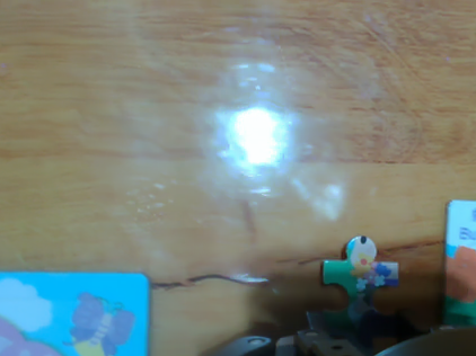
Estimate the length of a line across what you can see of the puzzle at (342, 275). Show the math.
Actual span ≈ 2.8 cm
Edge pixels: (325, 260), (371, 302)
Span in pixels = √((371 − 325)² + (302 − 260)²) = 62 px
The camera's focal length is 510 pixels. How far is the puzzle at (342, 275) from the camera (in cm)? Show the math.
Depth = focal length × actual span / span in pixels = 510 × 2.8 / 62 = 23.0 cm
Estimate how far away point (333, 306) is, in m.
0.229
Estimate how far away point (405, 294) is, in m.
0.230
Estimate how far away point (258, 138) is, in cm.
22.9
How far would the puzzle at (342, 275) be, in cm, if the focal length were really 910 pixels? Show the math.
Depth = focal length × actual span / span in pixels = 910 × 2.8 / 62 = 41.1 cm
